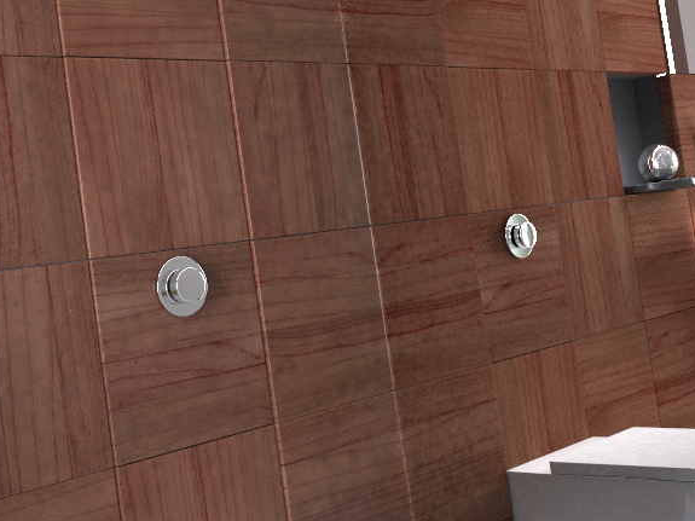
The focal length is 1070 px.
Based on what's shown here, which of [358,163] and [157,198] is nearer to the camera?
[157,198]

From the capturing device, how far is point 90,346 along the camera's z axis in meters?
1.64

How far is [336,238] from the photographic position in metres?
1.99

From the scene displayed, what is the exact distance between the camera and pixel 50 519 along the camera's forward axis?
1.57 meters

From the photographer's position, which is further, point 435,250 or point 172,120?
point 435,250

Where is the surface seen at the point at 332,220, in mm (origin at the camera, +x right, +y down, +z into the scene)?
(-27, -75, 1991)

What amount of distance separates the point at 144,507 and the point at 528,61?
941 mm

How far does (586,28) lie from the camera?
1.67 metres

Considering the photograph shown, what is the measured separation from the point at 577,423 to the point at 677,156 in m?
0.47

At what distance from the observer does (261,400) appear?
1849 mm

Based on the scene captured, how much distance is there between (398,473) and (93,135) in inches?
34.0

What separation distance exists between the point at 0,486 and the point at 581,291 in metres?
0.93

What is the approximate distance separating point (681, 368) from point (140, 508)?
2.78 ft

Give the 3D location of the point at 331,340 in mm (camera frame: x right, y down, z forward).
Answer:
(-29, 144, 1963)

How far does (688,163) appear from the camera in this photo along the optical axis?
62.2 inches

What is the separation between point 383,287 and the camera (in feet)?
6.75

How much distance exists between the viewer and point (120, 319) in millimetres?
1671

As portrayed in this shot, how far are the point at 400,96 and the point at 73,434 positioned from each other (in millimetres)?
840

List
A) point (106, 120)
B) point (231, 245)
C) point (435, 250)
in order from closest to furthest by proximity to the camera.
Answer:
point (106, 120) < point (231, 245) < point (435, 250)

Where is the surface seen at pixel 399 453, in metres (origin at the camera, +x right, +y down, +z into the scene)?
(0.10, 0.36, 2.06)

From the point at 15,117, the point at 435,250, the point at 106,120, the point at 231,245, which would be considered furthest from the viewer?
the point at 435,250

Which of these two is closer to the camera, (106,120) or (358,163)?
(106,120)

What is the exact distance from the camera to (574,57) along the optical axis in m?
1.70
